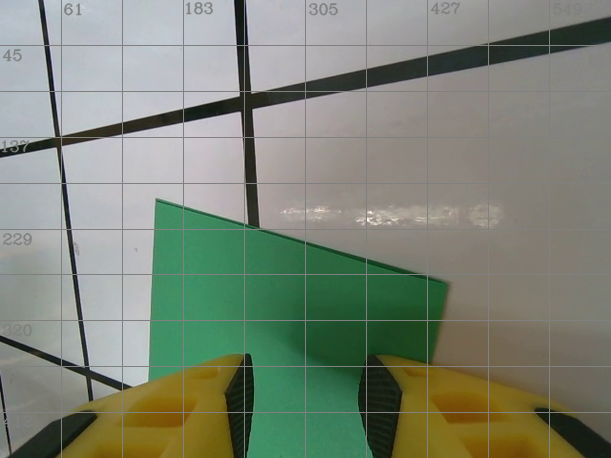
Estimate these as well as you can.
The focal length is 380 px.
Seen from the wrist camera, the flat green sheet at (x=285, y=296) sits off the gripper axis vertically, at 1.1 cm up.
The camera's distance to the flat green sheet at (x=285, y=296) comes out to 10.2 cm.
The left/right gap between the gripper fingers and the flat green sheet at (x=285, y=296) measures 0.7 cm to the left.
